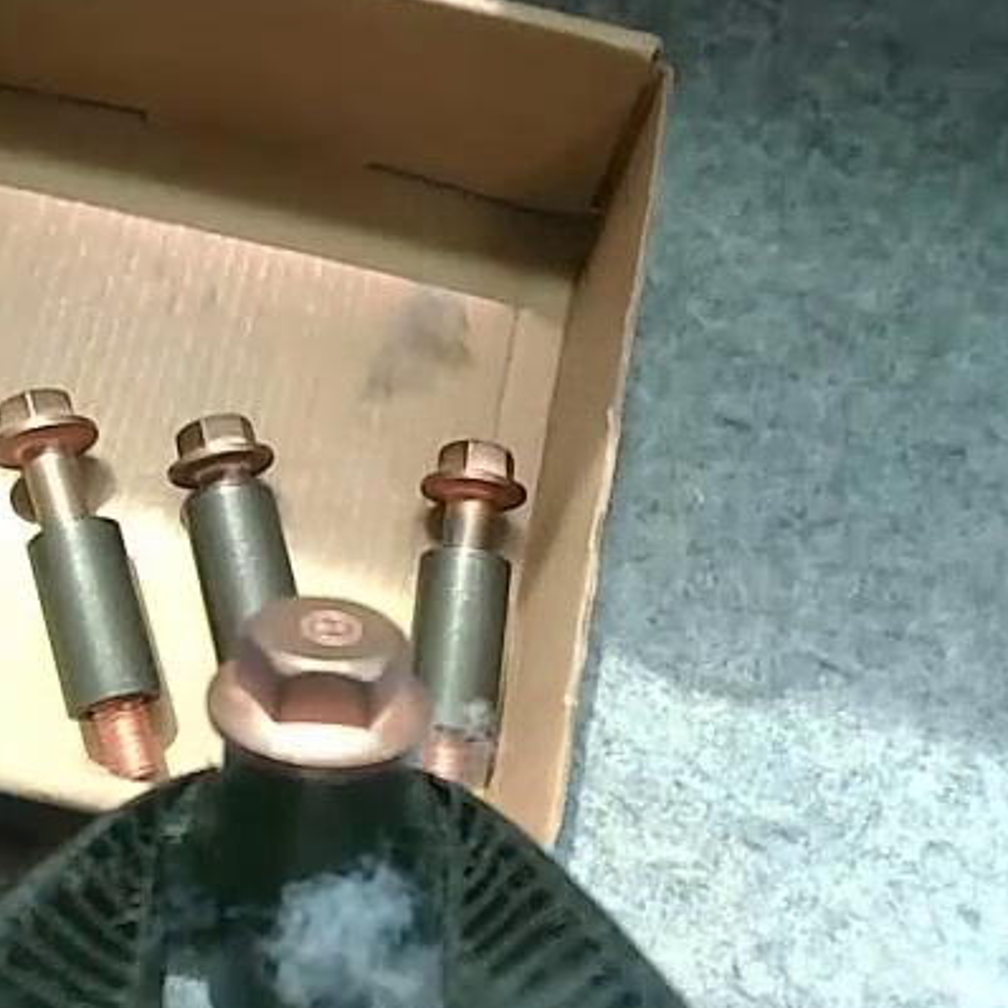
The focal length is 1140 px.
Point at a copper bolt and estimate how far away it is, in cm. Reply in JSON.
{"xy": [474, 485], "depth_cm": 21.6}
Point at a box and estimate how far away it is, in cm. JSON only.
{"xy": [338, 206], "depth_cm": 24.9}
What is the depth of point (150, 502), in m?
0.23
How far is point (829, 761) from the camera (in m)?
0.23
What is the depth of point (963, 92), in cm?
27.1
